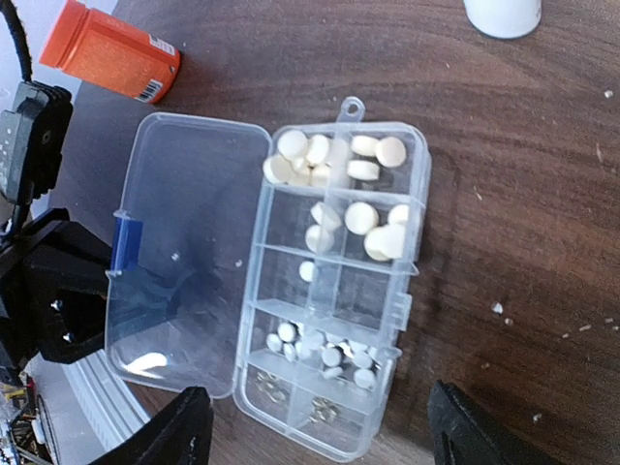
The orange bottle is positioned to the gripper's left.
From the hand's current position, the blue clasp is to the left.
With the gripper as reference, the pill box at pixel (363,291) sits to the right.
The along-axis distance from the fingertips to the pills works out to 4.7 centimeters.
For the fingers to line up with the pills, the hand should shift 1.6 centimeters to the right.
